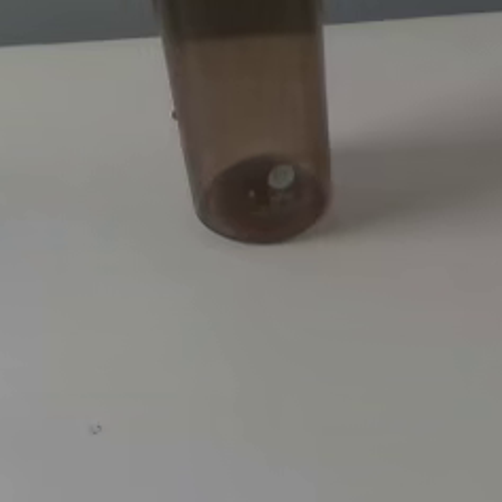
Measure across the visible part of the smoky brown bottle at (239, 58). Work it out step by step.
Physical size ≈ 5.6 cm
Edge pixels: (168, 62), (322, 54)
Apparent size = √((322 - 168)² + (62 - 54)²) = 154 px
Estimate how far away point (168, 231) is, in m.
0.53
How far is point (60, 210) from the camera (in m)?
0.54
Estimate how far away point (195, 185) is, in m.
0.52
